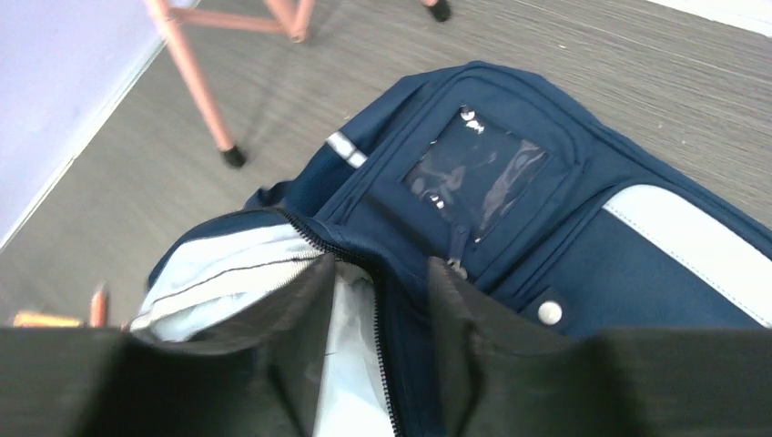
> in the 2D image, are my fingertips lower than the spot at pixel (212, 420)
no
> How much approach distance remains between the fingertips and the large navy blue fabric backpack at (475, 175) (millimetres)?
124
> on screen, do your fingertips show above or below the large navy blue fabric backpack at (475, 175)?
below
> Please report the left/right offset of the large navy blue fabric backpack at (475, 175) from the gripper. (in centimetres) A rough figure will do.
7 to the right
